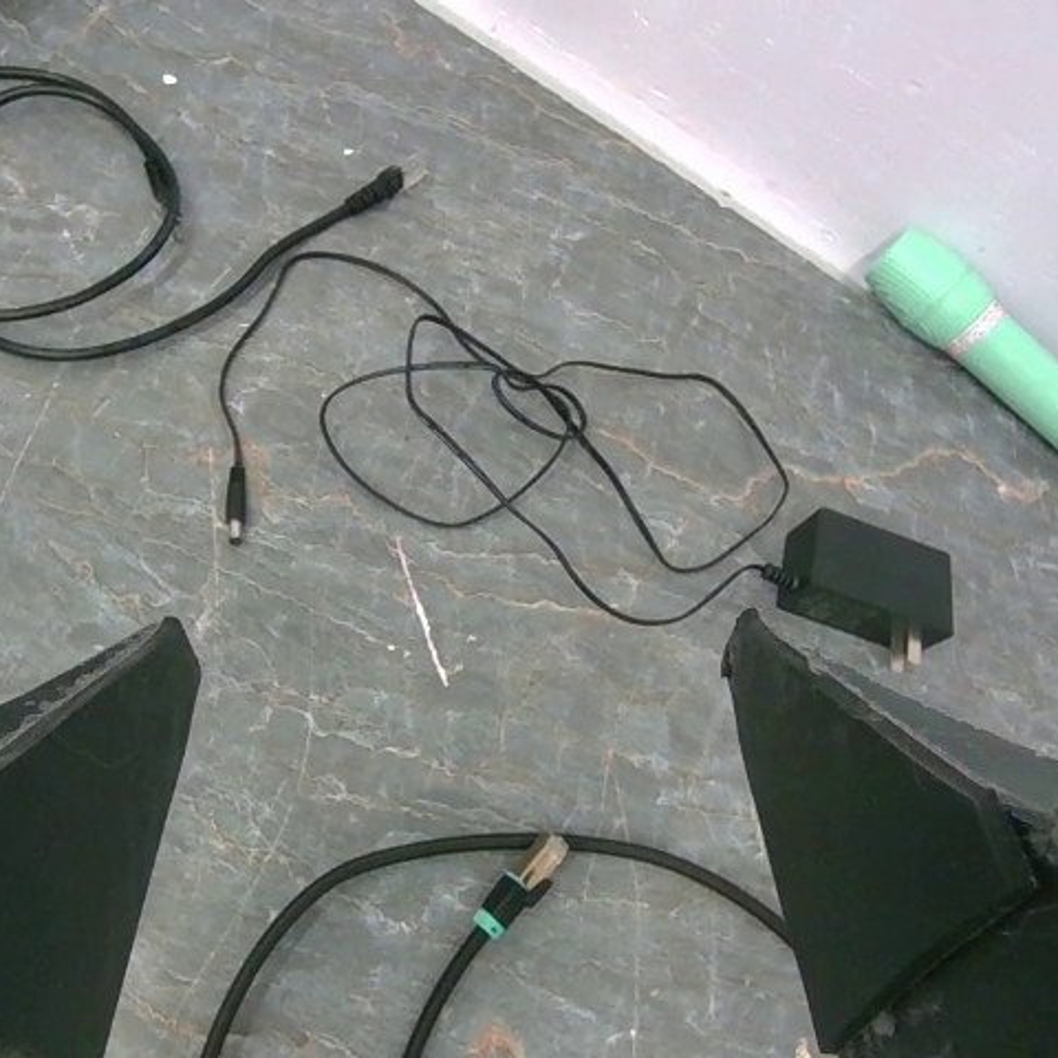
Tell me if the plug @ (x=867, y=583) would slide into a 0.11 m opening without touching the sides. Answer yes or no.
yes
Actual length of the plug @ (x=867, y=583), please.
0.082 m
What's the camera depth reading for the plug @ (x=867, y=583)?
0.430 m
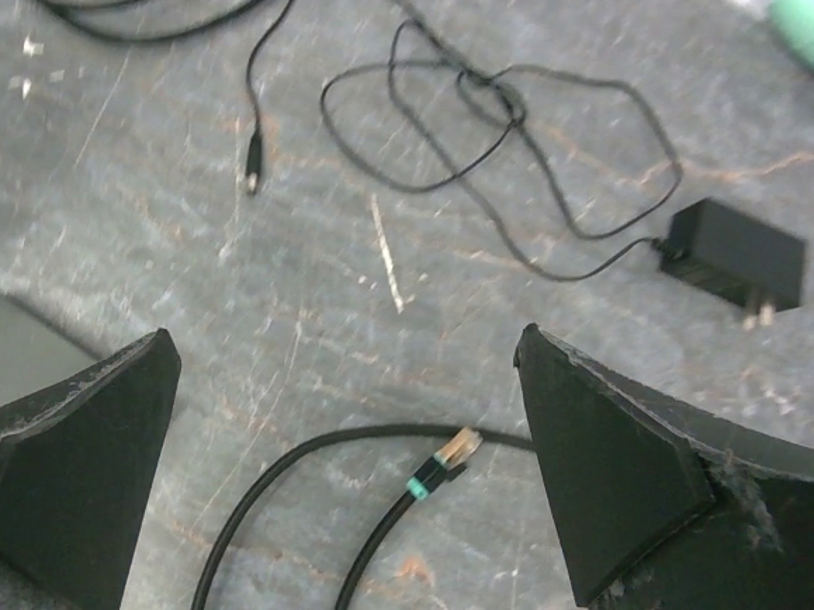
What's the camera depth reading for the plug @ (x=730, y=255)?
0.347 m
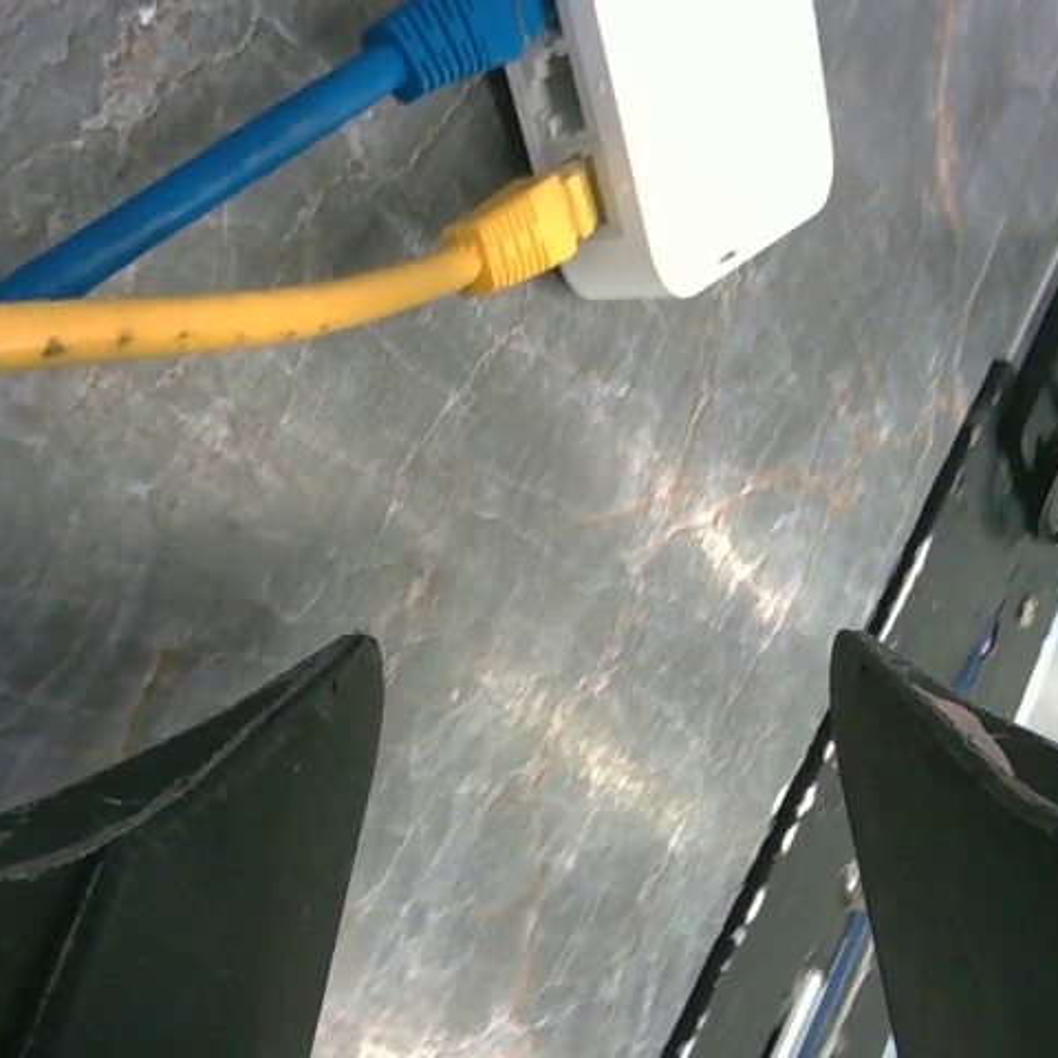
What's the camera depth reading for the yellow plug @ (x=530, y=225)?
0.147 m
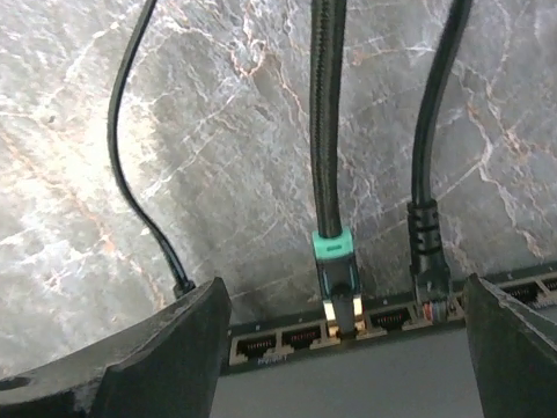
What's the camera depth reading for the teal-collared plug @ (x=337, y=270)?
0.145 m
